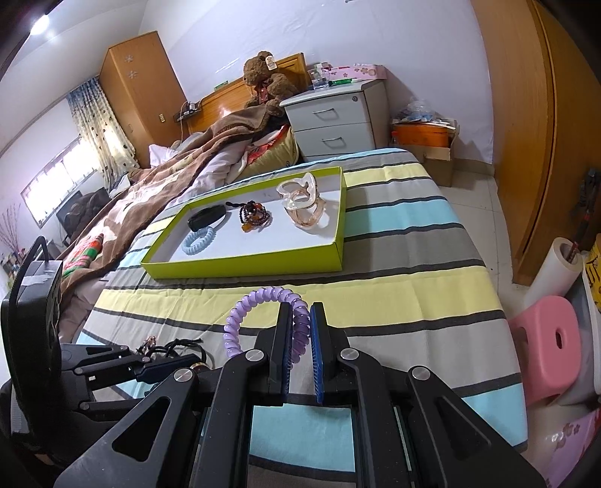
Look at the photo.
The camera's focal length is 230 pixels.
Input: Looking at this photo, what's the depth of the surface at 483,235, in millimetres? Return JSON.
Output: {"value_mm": 736}
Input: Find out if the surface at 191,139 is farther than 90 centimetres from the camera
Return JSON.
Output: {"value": true}
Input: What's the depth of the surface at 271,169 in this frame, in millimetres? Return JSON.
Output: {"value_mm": 1004}
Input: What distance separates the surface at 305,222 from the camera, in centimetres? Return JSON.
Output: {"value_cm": 25.1}
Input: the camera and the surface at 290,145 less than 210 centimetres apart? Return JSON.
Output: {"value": true}
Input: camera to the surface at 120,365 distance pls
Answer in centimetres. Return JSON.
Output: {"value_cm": 12.1}
